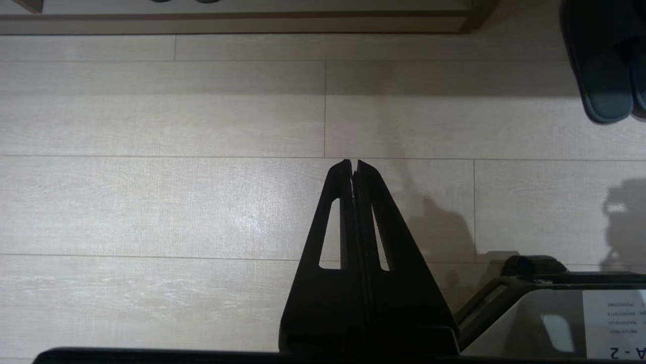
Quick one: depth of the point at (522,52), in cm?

approx. 63.7 centimetres

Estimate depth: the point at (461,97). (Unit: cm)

approx. 63.7 centimetres

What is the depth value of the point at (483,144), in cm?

approx. 63.0 centimetres

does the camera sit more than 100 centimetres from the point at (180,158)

no

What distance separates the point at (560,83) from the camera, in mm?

approx. 630 millimetres

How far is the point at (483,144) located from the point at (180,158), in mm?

approx. 589 millimetres

